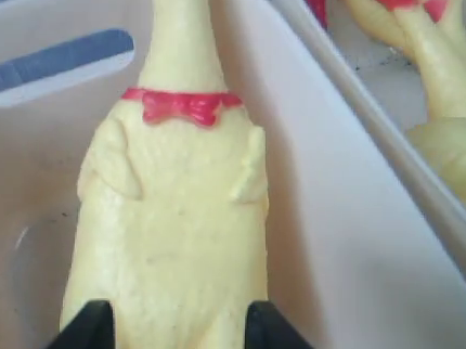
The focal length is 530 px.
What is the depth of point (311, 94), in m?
0.213
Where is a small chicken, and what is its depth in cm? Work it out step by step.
Location: (169, 244)
Endpoints: (80, 208), (265, 224)
Apparent size = √((265 − 80)² + (224 − 208)²) = 186 px
Actual size ≈ 7.8 cm
Depth = focal length × actual size / apparent size = 530 × 7.8 / 186 = 22.2 cm
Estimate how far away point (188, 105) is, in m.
0.209
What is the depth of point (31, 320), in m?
0.304
